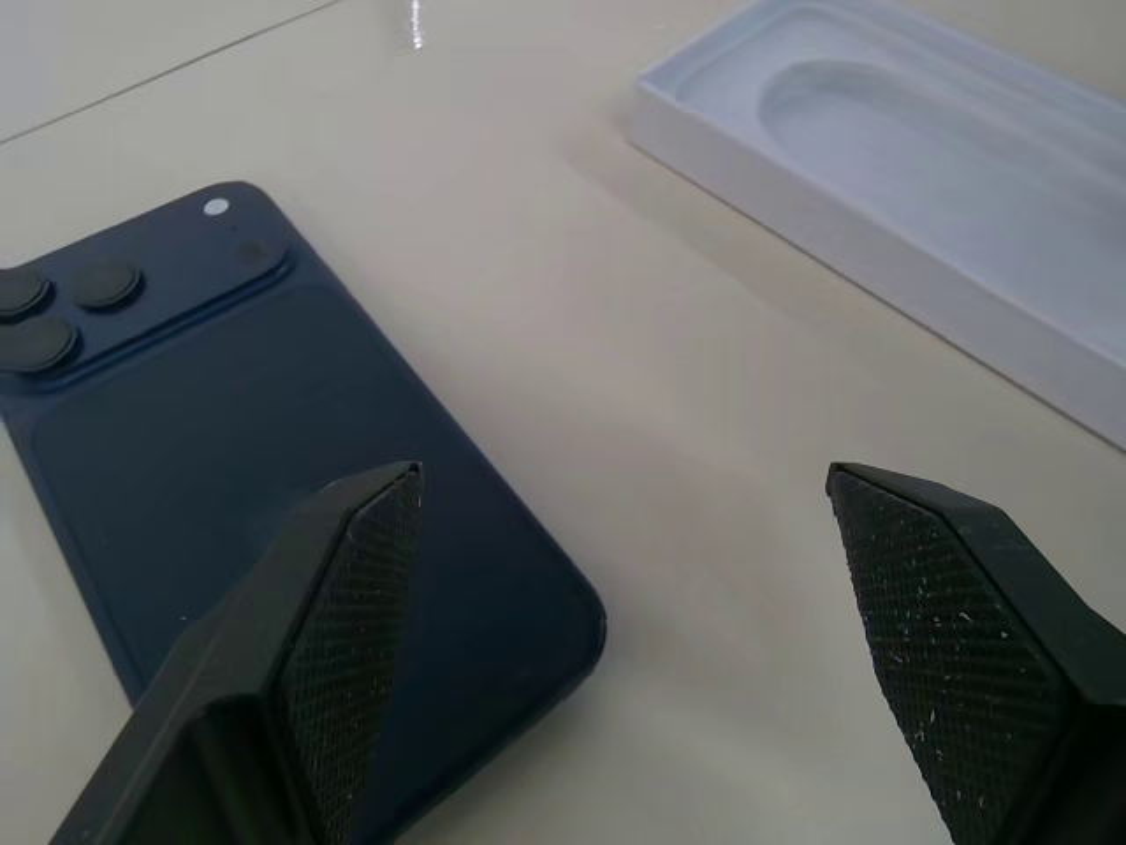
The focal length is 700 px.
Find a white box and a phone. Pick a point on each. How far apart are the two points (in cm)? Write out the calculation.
White box: at (928, 162), depth: about 21.0 cm
Phone: at (197, 377), depth: about 15.5 cm
Offset in the image plane: about 20.6 cm
Depth offset = 21.0 - 15.5 = 5.5 cm
Total distance = sqrt(offset in the image plane^2 + depth offset^2) = sqrt(20.6^2 + 5.5^2) = 21.3 cm
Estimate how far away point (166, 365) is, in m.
0.157
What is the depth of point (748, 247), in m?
0.194
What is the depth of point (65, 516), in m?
0.136
